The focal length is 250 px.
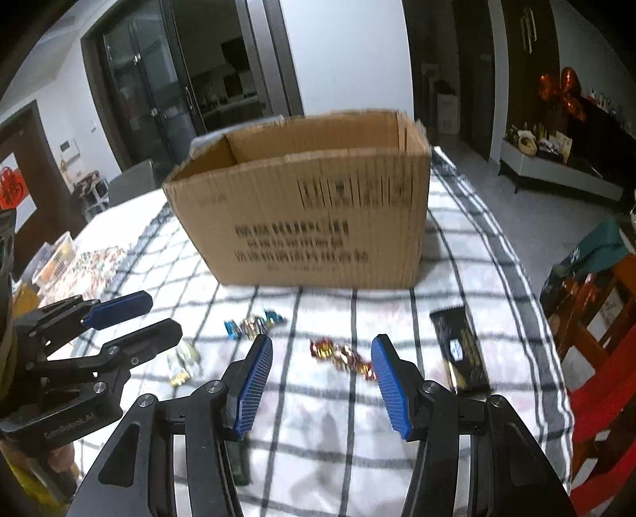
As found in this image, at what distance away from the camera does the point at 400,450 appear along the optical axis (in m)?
0.145

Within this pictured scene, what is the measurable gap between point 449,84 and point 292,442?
368.5 cm

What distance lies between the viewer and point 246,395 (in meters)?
0.073

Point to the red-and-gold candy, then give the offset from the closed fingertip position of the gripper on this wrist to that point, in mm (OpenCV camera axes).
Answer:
(344, 356), offset (17, 31, 64)

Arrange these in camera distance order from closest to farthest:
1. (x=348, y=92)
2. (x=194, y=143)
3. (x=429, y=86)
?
(x=194, y=143), (x=348, y=92), (x=429, y=86)

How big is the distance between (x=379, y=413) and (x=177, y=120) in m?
1.883

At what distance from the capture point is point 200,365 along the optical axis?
22.2 centimetres

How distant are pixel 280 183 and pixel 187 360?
7.87 inches

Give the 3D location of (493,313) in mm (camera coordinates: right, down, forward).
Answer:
(177, 41, 206)

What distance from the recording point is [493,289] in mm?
224

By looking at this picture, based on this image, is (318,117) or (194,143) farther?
(194,143)

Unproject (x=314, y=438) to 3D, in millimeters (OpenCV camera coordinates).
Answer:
(-6, 132, 164)

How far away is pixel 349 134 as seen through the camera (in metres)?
0.259

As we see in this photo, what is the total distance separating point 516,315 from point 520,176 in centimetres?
217.5

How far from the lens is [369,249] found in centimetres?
20.8

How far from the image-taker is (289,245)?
0.719 feet

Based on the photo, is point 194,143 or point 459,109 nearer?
point 194,143

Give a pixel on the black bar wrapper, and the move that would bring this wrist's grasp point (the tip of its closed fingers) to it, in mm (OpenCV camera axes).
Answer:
(461, 352), offset (121, 32, 52)

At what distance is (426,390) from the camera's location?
0.072 m
